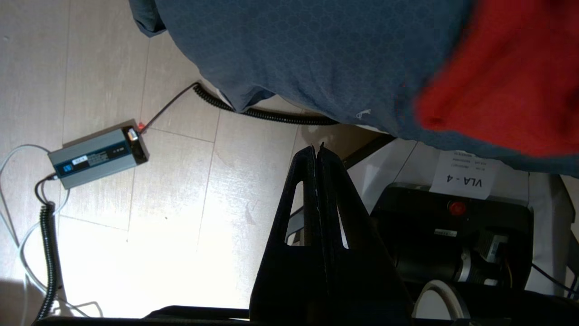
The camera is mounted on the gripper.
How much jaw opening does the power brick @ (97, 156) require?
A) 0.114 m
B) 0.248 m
A) 0.114 m
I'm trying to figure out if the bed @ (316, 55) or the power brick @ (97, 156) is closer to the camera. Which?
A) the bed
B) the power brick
A) the bed
